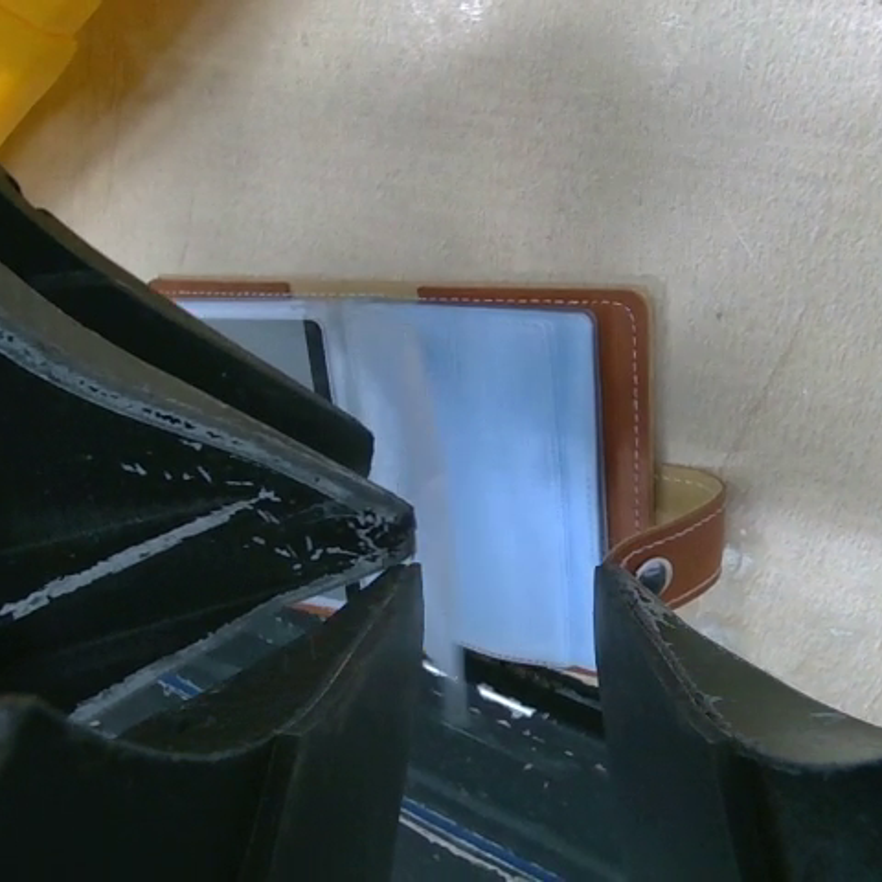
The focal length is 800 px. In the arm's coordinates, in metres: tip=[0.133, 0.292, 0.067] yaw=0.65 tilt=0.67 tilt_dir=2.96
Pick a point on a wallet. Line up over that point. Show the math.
Wallet: at (491, 375)
Where the gripper would land: (603, 503)
Offset right in the image ≈ -0.029 m
Offset up in the image ≈ 0.028 m
Image right, in the arm's axes = (cos(yaw), sin(yaw)) = (cos(0.65), sin(0.65)) = (0.796, 0.605)
Image up, in the arm's axes = (-sin(yaw), cos(yaw)) = (-0.605, 0.796)
Move = offset right · image right + offset up · image up = -0.029 · (0.796, 0.605) + 0.028 · (-0.605, 0.796) = (-0.040, 0.005) m
New position = tip + move = (0.133, 0.292) + (-0.040, 0.005) = (0.093, 0.297) m
Distance to move = √((-0.040)² + 0.005²) = 0.040 m
Lined up already (within 0.02 m)? 0.040 ≥ 0.02, so no
